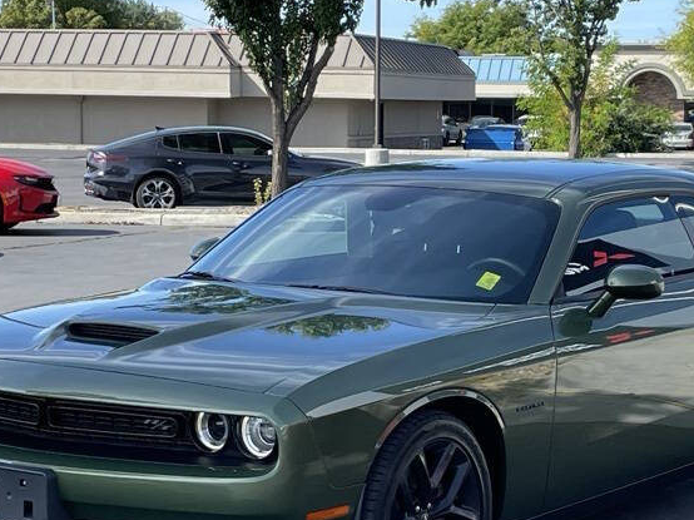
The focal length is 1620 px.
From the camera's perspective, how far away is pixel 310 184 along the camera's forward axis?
688 centimetres

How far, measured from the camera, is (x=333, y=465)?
4.68 m

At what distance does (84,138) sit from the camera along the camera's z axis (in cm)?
6611

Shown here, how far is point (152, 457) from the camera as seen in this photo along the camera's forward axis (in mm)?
4729

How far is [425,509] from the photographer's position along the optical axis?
5.07 metres

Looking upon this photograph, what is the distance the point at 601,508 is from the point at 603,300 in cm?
80

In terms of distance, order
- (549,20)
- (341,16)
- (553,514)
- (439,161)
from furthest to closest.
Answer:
(549,20)
(341,16)
(439,161)
(553,514)

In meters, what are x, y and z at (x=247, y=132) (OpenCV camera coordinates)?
(-1.79, -2.29, 29.35)

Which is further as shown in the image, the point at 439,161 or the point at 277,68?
the point at 277,68

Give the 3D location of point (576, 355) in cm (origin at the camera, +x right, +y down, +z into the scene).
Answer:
(81, 33, 569)

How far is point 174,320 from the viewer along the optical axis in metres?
5.39

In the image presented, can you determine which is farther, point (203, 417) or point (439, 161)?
point (439, 161)

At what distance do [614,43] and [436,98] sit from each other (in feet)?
72.2

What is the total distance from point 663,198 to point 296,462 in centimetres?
273

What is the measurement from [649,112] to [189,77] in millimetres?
17519

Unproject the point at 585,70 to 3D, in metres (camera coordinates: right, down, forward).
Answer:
(6.55, -5.19, 44.70)

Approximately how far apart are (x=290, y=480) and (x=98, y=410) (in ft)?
2.10

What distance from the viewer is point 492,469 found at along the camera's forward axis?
5.44 m

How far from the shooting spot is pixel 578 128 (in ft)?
151

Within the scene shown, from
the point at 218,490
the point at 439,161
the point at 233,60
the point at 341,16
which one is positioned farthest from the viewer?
the point at 233,60

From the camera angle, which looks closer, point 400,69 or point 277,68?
point 277,68

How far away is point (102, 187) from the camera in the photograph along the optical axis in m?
28.1

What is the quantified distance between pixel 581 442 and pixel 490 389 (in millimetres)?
613
